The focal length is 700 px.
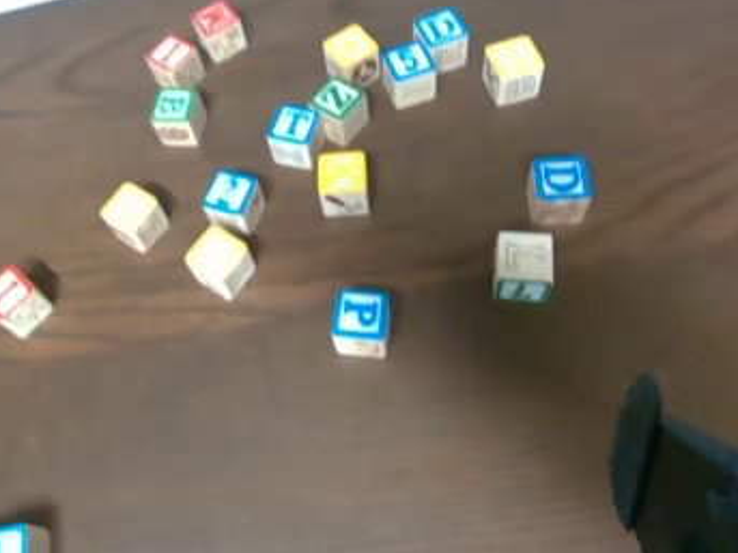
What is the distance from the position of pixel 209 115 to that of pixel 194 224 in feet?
0.315

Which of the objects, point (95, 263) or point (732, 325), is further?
point (95, 263)

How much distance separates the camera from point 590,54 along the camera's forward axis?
514 millimetres

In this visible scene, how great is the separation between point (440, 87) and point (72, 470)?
357mm

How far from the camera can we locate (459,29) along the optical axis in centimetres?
49.3

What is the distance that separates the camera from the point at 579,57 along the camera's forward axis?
0.515 meters

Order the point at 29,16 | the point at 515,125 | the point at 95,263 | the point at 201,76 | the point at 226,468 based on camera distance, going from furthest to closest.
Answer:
the point at 29,16 → the point at 201,76 → the point at 515,125 → the point at 95,263 → the point at 226,468

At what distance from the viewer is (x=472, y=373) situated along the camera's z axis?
16.50 inches

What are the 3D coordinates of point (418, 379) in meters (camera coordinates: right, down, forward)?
(0.026, 0.059, 0.419)

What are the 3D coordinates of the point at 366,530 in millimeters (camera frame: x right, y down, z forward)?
(-3, 135, 385)

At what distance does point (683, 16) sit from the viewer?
20.63 inches

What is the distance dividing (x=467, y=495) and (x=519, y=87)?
266 mm

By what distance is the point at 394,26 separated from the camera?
53.8cm

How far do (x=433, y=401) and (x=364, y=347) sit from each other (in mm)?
49

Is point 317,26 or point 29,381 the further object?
point 317,26

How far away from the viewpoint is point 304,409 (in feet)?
1.358

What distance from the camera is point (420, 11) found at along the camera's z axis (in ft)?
1.780

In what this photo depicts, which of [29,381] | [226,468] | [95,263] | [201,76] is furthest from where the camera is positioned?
[201,76]

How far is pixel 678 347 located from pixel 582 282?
0.060 metres

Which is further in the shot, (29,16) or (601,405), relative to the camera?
(29,16)

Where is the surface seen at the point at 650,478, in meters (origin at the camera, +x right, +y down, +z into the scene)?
(0.035, 0.025, 0.097)

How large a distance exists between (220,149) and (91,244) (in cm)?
11.6

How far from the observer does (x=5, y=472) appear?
1.325 feet
